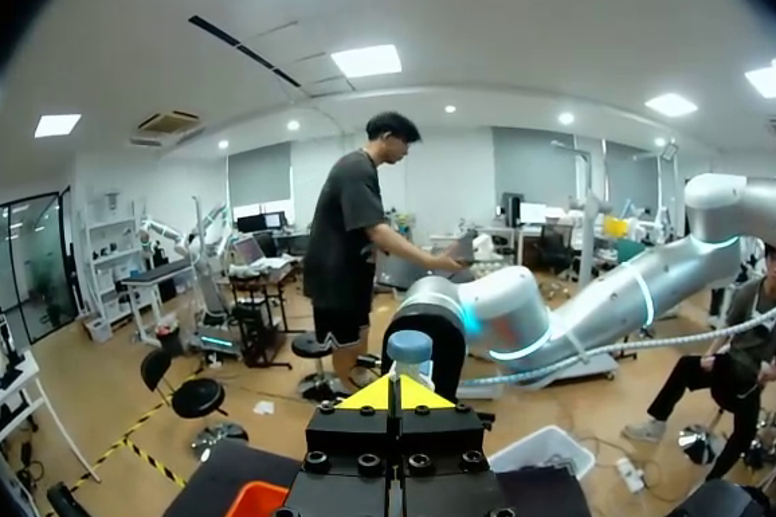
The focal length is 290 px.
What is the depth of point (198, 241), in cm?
240.7
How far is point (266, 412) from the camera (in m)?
1.534
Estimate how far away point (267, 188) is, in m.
5.095
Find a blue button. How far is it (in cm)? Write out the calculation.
Pixel: (410, 347)
Edges: (387, 347), (431, 347)
Apparent size = 431 - 387 = 44 px
Actual size: about 1.8 cm
Distance from the camera = focal length * actual size / apparent size = 290 * 1.8 / 44 = 11.9 cm
